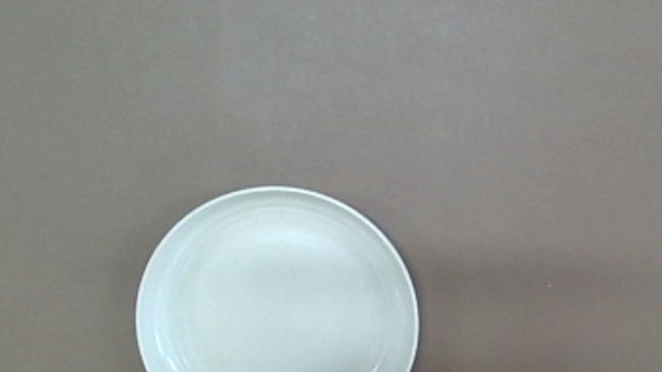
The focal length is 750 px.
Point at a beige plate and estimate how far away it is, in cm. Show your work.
Position in the image: (280, 320)
Edge pixels: (136, 321), (420, 321)
Size in pixels = 420 - 136 = 284 px
Physical size ≈ 19.8 cm
Distance = focal length × physical size / size in pixels = 750 × 19.8 / 284 = 52.3 cm
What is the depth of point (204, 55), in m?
0.52
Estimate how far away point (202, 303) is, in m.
0.54
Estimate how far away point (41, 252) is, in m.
0.54
